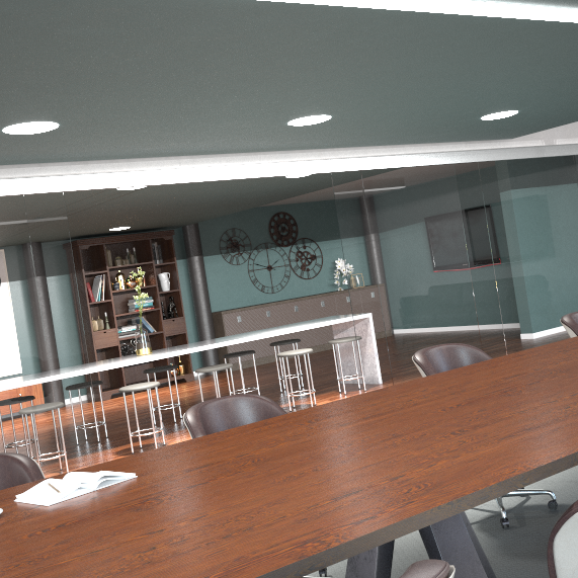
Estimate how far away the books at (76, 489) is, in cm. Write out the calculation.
Endpoints: (15, 500), (136, 476)
Real size ≈ 34.2 cm
Size in pixels = sqrt((136 - 15)^2 + (500 - 476)^2) = 123 px
Focal length ≈ 900 px
Depth = focal length * real size / size in pixels = 900 * 34.2 / 123 = 250.2 cm
